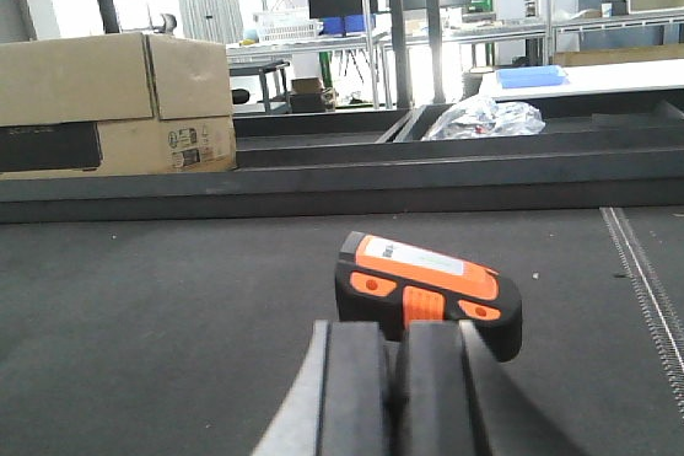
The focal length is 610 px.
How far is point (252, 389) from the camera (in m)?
0.524
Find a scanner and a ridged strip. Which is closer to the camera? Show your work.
Scanner: pixel (430, 288), depth ≈ 31.6 cm
Ridged strip: pixel (668, 332), depth ≈ 54.2 cm
Compare the depths: 31.6 < 54.2
Closer to the camera: scanner
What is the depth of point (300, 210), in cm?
92.9
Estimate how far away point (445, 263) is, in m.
0.338
